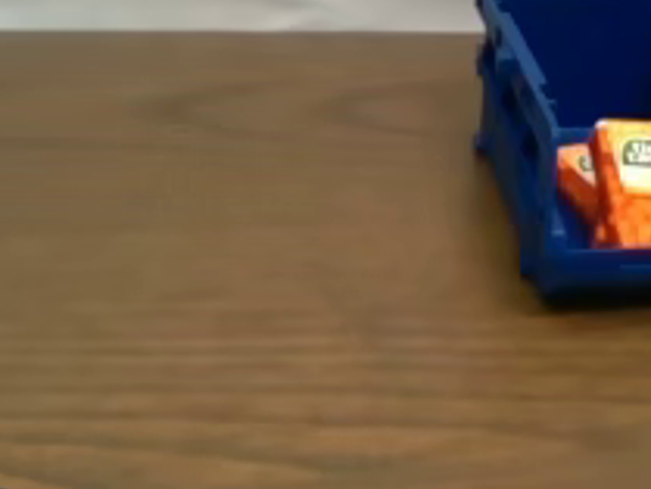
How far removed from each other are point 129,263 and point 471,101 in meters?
0.216

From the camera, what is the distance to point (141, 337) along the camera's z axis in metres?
0.388

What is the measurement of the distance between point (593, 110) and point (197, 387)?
10.10 inches

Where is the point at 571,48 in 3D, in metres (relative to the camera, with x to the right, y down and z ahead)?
(0.123, -0.098, 0.486)

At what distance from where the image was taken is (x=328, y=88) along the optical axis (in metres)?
0.556

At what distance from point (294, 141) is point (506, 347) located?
0.178 m

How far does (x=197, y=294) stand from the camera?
0.409 meters

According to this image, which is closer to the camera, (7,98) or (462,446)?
(462,446)

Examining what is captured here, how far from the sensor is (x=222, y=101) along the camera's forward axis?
1.785 feet

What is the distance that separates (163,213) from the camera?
45.6 centimetres

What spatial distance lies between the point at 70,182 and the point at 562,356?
0.237 meters

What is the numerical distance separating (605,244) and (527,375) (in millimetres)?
66

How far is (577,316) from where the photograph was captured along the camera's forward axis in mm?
393

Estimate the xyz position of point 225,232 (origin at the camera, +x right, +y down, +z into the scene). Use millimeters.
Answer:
(-40, -6, 444)

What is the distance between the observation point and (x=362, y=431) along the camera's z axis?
0.347 m

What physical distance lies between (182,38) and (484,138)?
216 mm

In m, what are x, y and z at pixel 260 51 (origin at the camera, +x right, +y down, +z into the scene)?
(-0.035, -0.112, 0.593)

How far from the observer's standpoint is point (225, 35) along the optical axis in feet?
2.014

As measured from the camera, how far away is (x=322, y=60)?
0.586 m
